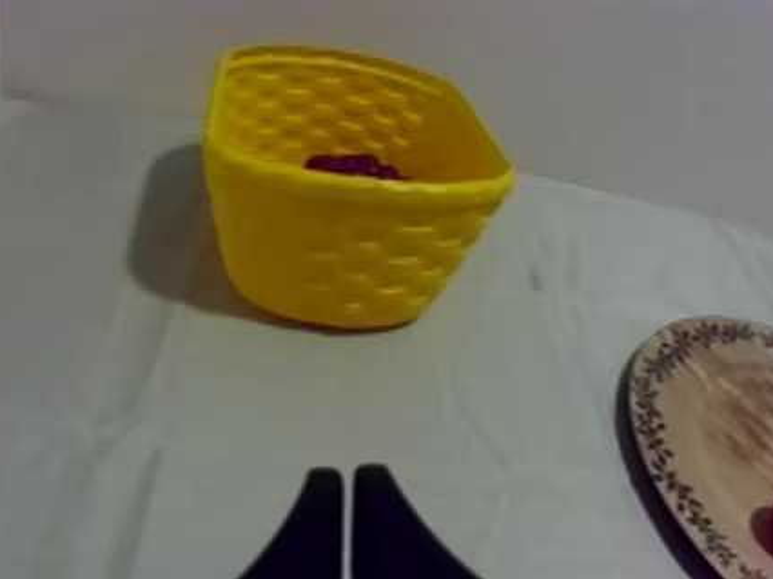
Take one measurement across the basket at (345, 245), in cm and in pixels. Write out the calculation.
Real size: about 17.0 cm
Edges: (205, 167), (491, 215)
Size in pixels = sqrt((491 - 205)^2 + (215 - 167)^2) = 290 px
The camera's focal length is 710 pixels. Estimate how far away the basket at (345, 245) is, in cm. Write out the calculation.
Depth = focal length * real size / size in pixels = 710 * 17.0 / 290 = 41.6 cm
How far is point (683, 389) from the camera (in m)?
0.45
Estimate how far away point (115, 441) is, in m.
0.35
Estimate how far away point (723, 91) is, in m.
0.62
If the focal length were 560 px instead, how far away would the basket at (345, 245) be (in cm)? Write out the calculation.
Depth = focal length * real size / size in pixels = 560 * 17.0 / 290 = 32.8 cm
